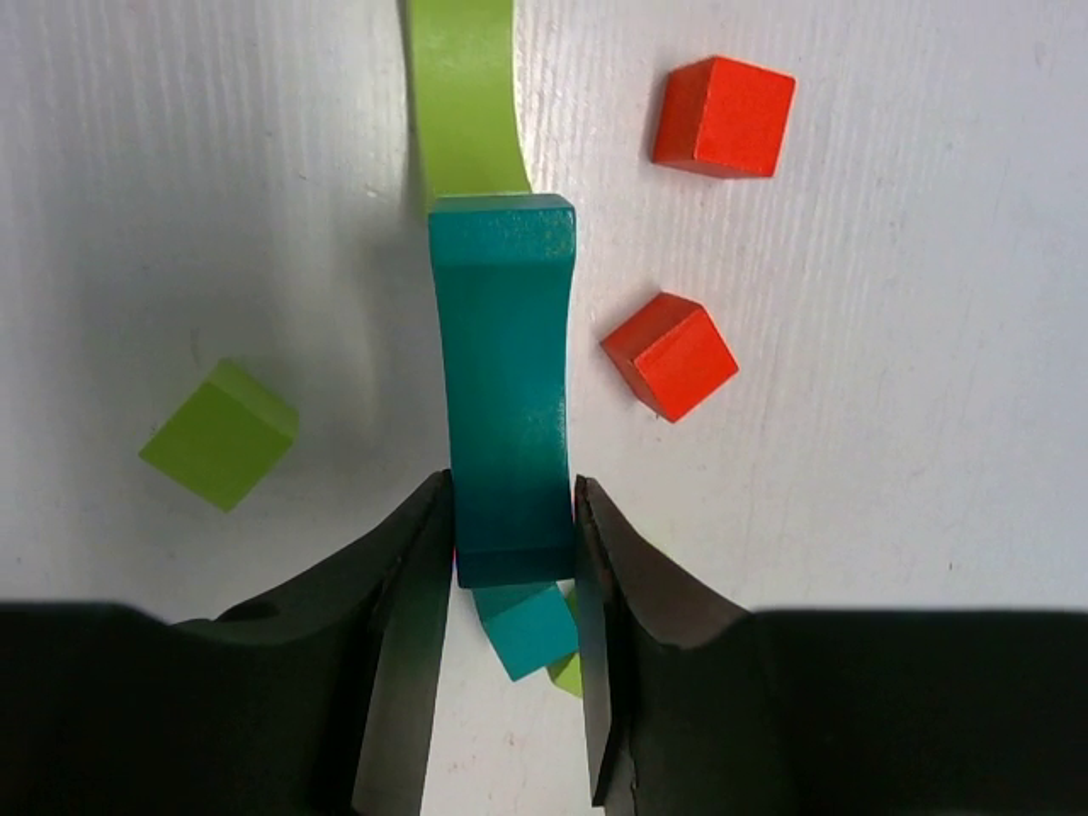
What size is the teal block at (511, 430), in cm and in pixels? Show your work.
Actual size ~ 7.6 cm
Edge pixels: (501, 196), (518, 581)
Apparent size = sqrt((518 - 501)**2 + (581 - 196)**2) = 385 px
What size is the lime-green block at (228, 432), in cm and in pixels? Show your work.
Actual size ~ 3.1 cm
Edge pixels: (183, 485), (266, 390)
Apparent size = sqrt((266 - 183)**2 + (485 - 390)**2) = 126 px
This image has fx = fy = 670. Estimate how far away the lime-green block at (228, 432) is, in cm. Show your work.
Distance = focal length * actual size / apparent size = 670 * 3.1 / 126 = 16.5 cm
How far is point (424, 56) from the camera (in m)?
0.158
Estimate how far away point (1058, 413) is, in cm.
26.4
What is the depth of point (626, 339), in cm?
19.3
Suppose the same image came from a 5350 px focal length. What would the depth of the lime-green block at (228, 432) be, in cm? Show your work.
Distance = focal length * actual size / apparent size = 5350 * 3.1 / 126 = 131.6 cm
